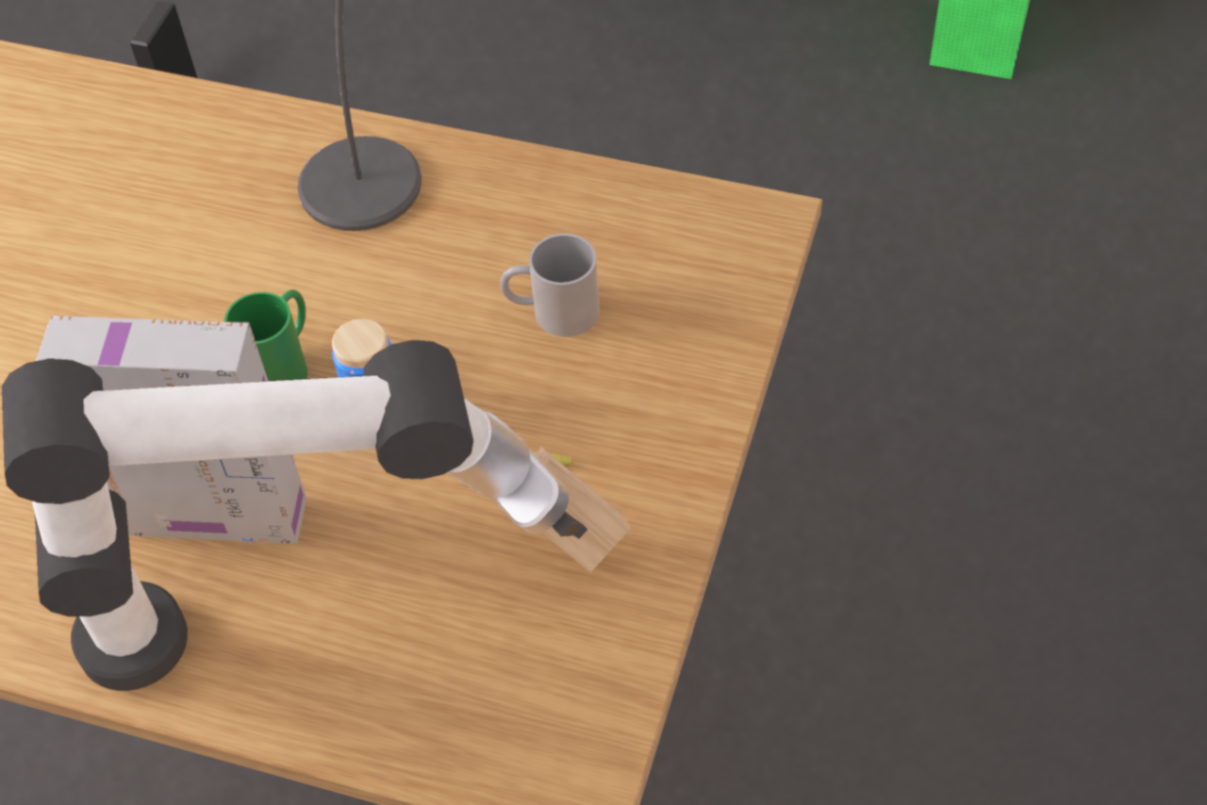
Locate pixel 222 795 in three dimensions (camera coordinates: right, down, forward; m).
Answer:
(-0.573, 0.590, 2.607)

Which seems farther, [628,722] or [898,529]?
[898,529]

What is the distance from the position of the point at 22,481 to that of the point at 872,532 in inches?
65.06

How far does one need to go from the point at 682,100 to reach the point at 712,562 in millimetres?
1750

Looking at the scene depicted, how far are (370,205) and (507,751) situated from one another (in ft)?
2.44

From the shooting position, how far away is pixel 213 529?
186.0cm

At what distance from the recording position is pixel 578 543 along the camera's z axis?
1.79 m

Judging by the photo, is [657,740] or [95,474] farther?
[657,740]

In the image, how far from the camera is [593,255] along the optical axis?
6.462 ft

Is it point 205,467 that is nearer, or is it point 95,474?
point 95,474

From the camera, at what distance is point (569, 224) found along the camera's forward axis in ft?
6.97

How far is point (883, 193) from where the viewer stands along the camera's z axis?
3.26m

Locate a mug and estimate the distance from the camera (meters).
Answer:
(560, 300), 1.969 meters

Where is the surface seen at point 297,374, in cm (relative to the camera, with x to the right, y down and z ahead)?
(-34.8, -3.2, 197.4)

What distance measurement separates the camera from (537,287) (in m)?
1.97

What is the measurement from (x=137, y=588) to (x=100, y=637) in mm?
68

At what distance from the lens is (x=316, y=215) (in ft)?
6.99

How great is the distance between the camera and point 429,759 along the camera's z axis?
171.9 centimetres
